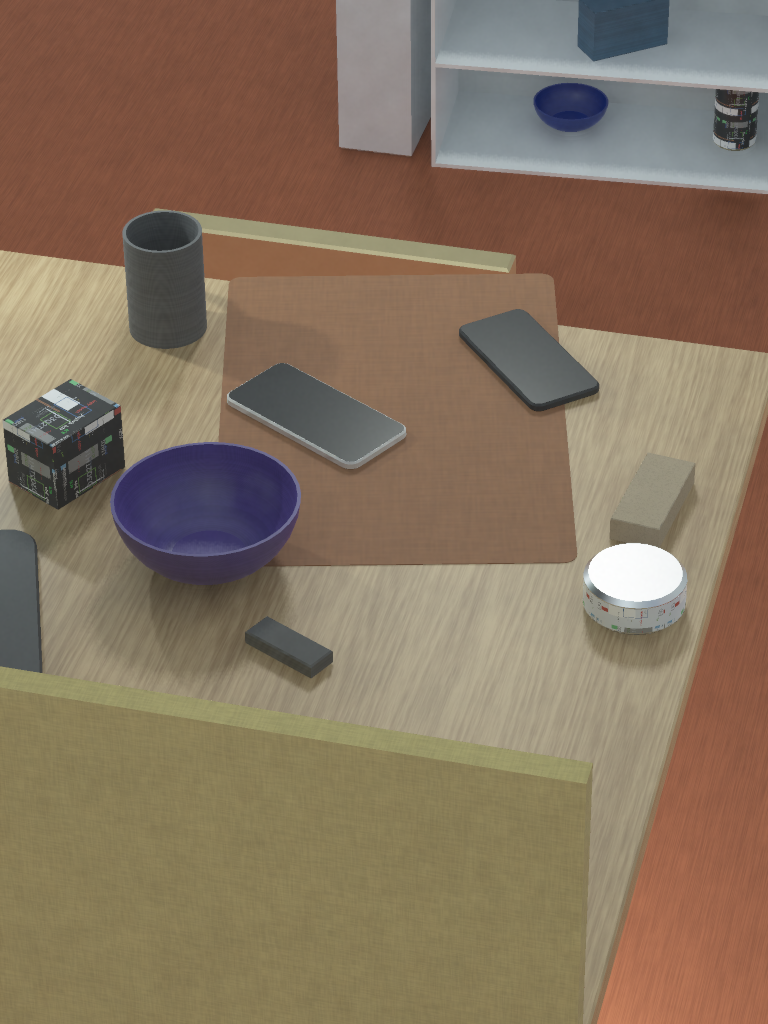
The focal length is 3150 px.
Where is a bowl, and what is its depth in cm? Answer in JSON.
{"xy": [206, 511], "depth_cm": 269.0}
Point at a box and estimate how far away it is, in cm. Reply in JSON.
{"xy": [652, 500], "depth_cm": 267.7}
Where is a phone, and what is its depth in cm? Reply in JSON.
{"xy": [528, 360], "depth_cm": 287.2}
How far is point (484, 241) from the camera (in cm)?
461.8
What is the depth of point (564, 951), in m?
2.037
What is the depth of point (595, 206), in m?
4.693
